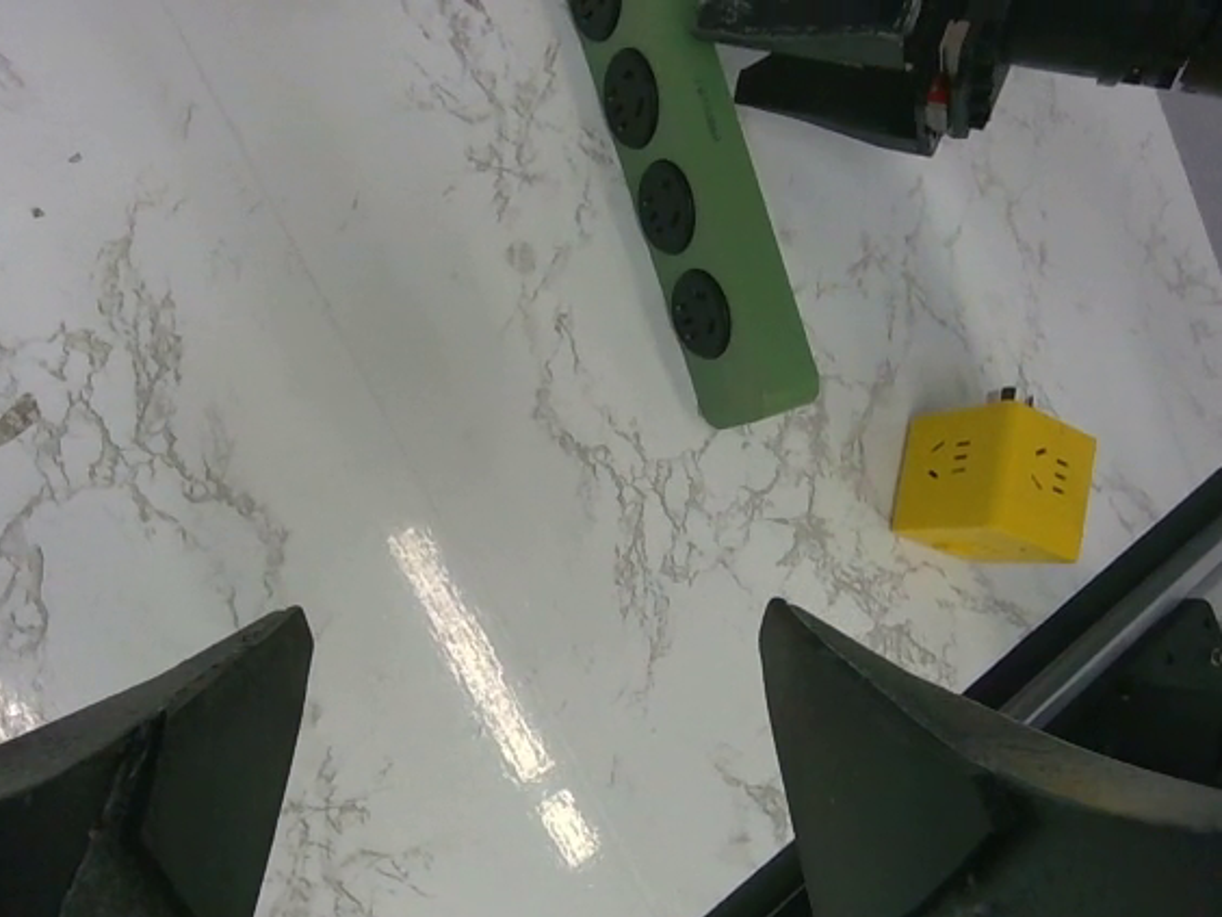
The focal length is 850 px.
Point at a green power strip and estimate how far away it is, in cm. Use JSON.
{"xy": [661, 81], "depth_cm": 32.6}
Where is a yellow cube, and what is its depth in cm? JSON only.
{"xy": [993, 475], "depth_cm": 36.2}
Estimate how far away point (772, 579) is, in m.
0.38
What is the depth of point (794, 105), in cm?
35.6
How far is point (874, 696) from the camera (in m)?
0.10
